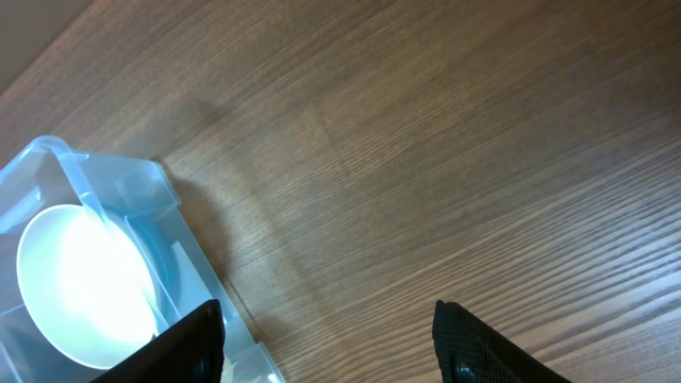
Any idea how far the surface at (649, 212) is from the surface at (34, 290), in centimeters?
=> 68.8
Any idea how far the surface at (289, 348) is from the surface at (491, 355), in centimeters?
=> 40.2
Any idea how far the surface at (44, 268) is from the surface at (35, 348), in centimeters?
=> 10.3
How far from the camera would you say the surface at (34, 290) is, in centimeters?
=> 42.6
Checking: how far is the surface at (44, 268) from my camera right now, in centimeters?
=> 42.9
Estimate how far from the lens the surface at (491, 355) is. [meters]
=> 0.065
